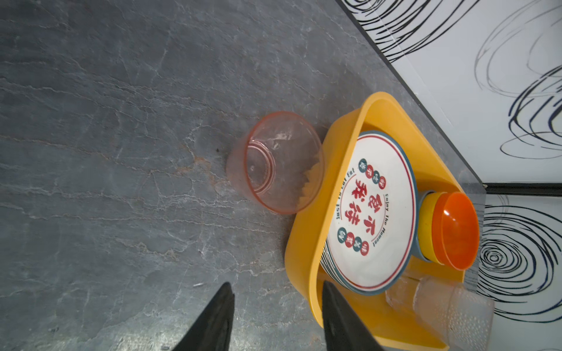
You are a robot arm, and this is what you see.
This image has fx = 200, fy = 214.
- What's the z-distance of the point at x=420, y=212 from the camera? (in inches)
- Looks like 12.3 in.
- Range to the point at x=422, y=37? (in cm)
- Around 34.6 cm.
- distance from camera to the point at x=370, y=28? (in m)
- Looks like 0.356 m.
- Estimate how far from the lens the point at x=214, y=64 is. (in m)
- Approximately 0.199 m.
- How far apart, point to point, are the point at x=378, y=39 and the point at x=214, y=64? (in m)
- Close to 0.333 m.
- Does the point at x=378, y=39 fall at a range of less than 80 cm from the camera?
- Yes
